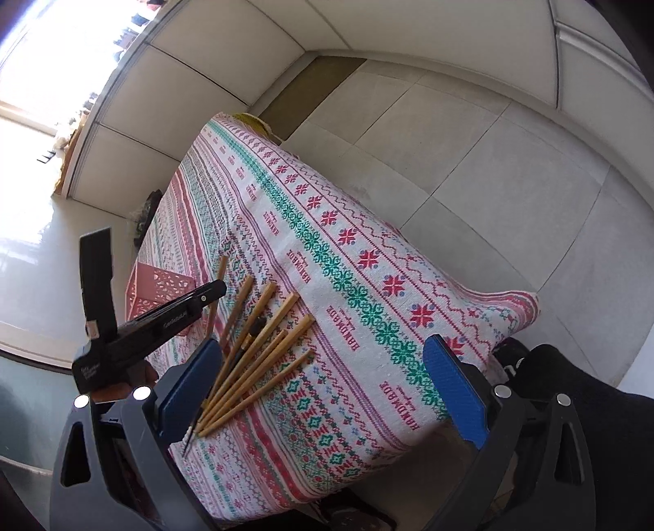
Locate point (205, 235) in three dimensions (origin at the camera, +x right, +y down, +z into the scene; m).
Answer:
(-0.184, -0.054, 0.364)

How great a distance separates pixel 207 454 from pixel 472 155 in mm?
724

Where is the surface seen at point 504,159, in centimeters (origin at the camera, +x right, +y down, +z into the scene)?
(38.3, -23.3, 38.9)

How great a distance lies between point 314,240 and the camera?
215 mm

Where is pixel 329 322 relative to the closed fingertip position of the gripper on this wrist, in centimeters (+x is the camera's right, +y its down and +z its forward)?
(0.4, 0.4, 6.0)

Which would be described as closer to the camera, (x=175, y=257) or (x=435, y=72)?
(x=175, y=257)

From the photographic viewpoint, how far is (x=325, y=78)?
825 millimetres

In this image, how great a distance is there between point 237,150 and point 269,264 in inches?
10.29

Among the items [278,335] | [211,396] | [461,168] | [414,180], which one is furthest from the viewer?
[414,180]

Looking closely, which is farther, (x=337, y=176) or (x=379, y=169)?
(x=337, y=176)

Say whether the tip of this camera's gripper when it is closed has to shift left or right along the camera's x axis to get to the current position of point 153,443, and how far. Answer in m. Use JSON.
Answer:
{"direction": "left", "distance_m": 0.043}

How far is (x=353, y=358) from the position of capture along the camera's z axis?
16.8cm

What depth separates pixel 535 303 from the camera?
171 millimetres

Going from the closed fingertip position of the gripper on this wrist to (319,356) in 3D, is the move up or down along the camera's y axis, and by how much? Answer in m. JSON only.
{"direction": "down", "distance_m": 0.030}

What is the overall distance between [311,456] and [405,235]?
0.44 m

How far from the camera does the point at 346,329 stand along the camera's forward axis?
179mm

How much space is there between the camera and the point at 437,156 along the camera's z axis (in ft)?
1.60

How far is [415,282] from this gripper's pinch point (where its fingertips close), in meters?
0.07

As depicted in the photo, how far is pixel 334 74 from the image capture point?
799 millimetres

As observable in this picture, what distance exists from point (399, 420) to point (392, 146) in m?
0.61

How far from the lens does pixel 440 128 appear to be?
0.49 meters

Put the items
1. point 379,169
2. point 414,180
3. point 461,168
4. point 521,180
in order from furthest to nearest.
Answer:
point 379,169 > point 414,180 > point 461,168 > point 521,180

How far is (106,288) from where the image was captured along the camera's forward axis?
0.13m

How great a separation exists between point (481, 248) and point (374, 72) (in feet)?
2.36

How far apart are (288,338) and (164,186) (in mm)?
1195

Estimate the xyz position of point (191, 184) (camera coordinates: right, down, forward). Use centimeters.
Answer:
(-28.8, -18.9, 47.8)

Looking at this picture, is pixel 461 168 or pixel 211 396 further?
pixel 461 168
